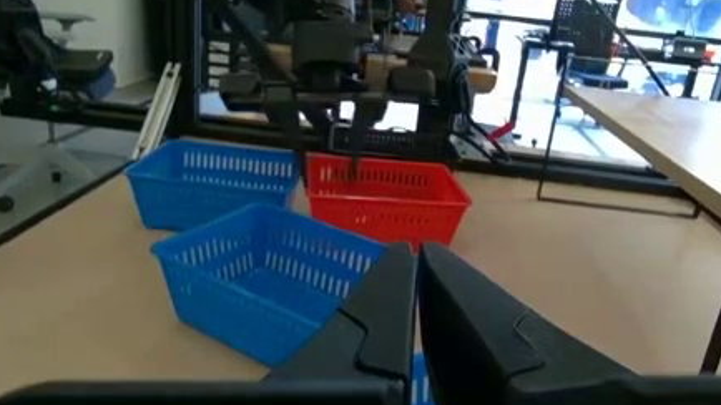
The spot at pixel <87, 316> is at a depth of 0.381 m.
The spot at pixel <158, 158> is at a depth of 0.557 m.
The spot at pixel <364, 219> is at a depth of 0.490 m.
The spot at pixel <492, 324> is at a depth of 0.073 m.
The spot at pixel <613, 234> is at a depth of 0.592 m.
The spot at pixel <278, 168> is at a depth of 0.575 m.
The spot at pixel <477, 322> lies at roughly 0.073 m from the camera.
